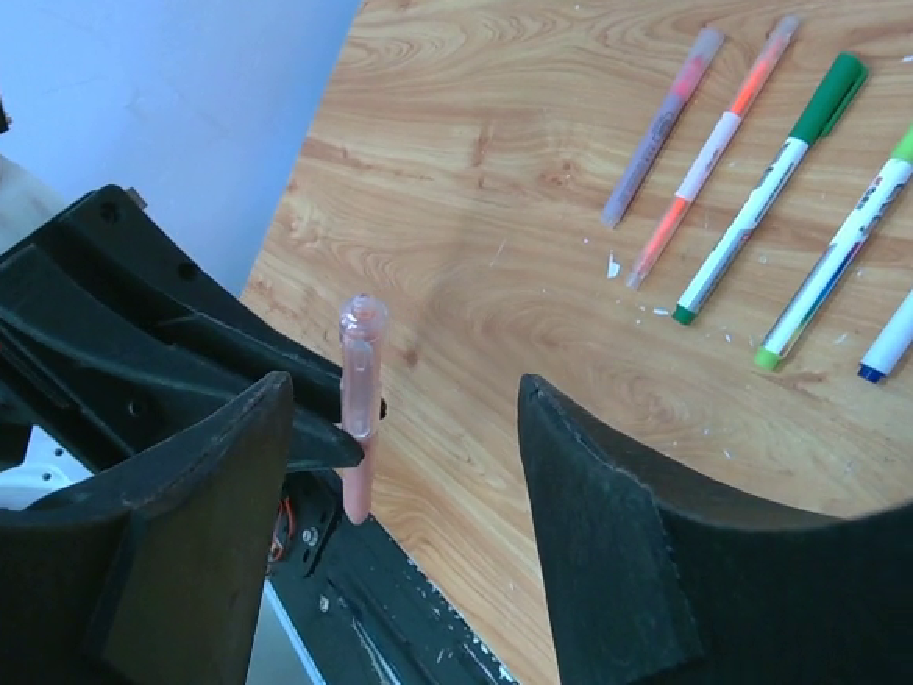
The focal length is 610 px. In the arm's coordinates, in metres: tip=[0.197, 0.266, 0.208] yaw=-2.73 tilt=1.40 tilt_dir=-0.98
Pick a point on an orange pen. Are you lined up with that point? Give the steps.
Orange pen: at (782, 33)
Where the gripper would land if lowered vertically: (724, 484)
Offset right in the image ~ 0.081 m
Offset up in the image ~ 0.209 m
Image right, in the arm's axes = (cos(yaw), sin(yaw)) = (cos(-2.73), sin(-2.73)) = (-0.916, -0.400)
Image up, in the arm's axes = (-sin(yaw), cos(yaw)) = (0.400, -0.916)
Move = offset right * image right + offset up * image up = 0.081 * (-0.916, -0.400) + 0.209 * (0.400, -0.916) = (0.009, -0.224) m
New position = tip + move = (0.197, 0.266) + (0.009, -0.224) = (0.206, 0.042) m
Distance to move = sqrt(0.009**2 + (-0.224)**2) = 0.224 m
Lined up (within 0.02 m)? 0.224 >= 0.02, so no
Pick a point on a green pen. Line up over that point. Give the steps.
Green pen: at (845, 77)
Where the gripper would land if lowered vertically: (724, 484)
Offset right in the image ~ 0.097 m
Offset up in the image ~ 0.164 m
Image right, in the arm's axes = (cos(yaw), sin(yaw)) = (cos(-2.73), sin(-2.73)) = (-0.916, -0.400)
Image up, in the arm's axes = (-sin(yaw), cos(yaw)) = (0.400, -0.916)
Move = offset right * image right + offset up * image up = 0.097 * (-0.916, -0.400) + 0.164 * (0.400, -0.916) = (-0.023, -0.189) m
New position = tip + move = (0.197, 0.266) + (-0.023, -0.189) = (0.174, 0.077) m
Distance to move = sqrt((-0.023)**2 + (-0.189)**2) = 0.190 m
Lined up to begin with (within 0.02 m)? 0.190 >= 0.02, so no
